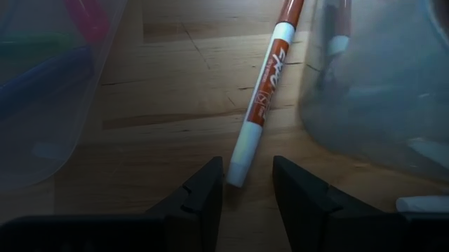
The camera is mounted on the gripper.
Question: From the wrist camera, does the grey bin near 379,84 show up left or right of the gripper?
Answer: Right.

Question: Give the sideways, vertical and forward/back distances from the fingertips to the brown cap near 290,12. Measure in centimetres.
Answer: 2.6 cm right, 7.2 cm up and 5.1 cm forward.

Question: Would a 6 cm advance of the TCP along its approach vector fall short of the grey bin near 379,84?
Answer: Nope.

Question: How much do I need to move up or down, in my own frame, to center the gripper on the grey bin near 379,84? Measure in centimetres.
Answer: 3.3 cm up.

